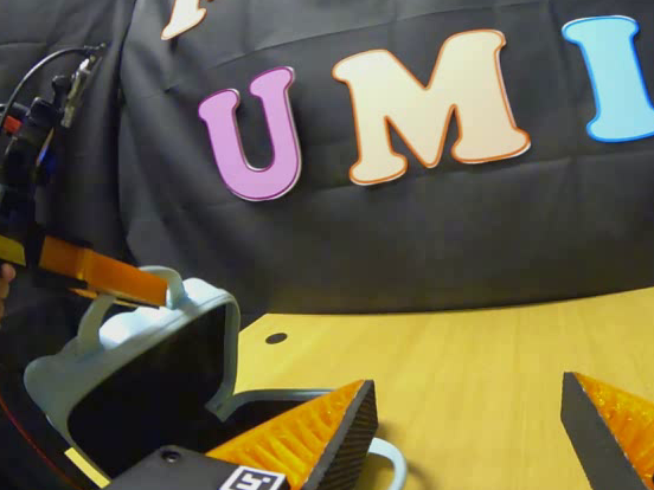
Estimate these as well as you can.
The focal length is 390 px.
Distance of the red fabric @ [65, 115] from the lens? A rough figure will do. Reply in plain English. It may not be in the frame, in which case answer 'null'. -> null
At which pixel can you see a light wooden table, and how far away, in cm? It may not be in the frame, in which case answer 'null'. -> [534, 378], 48 cm
